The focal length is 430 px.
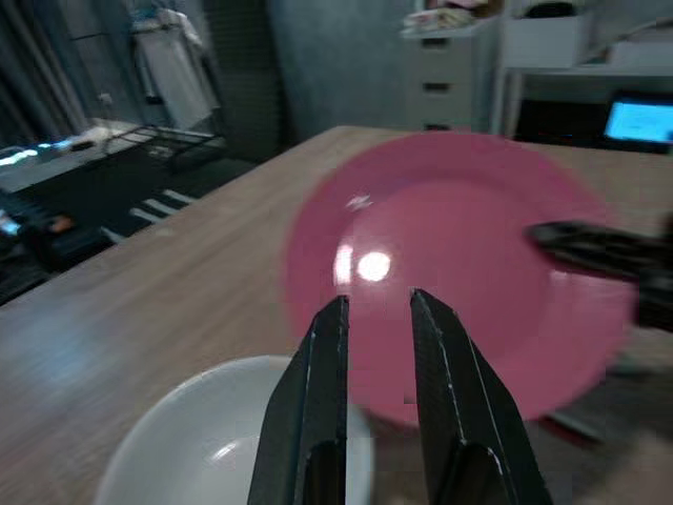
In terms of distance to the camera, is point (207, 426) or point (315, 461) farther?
point (207, 426)

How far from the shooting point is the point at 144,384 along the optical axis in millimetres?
372

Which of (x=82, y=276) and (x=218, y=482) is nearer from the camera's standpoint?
(x=218, y=482)

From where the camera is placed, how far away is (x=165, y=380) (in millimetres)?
373

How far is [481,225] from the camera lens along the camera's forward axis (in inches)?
11.59

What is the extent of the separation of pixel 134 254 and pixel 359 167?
399 mm

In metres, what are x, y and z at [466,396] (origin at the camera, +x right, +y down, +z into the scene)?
(0.021, 0.026, 0.073)

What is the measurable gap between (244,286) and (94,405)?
0.18 m

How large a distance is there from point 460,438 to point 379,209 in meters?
0.25

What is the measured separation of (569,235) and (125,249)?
21.37 inches

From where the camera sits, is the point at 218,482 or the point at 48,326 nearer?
the point at 218,482

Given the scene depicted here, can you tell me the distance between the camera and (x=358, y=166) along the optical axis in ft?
1.02

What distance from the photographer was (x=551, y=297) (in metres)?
0.27

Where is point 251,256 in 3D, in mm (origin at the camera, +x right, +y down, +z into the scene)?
(-110, 13, 527)

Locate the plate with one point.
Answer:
[464,253]

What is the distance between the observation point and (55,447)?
1.089 feet

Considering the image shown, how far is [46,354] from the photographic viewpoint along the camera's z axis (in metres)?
0.43

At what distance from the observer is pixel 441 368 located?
0.08 m
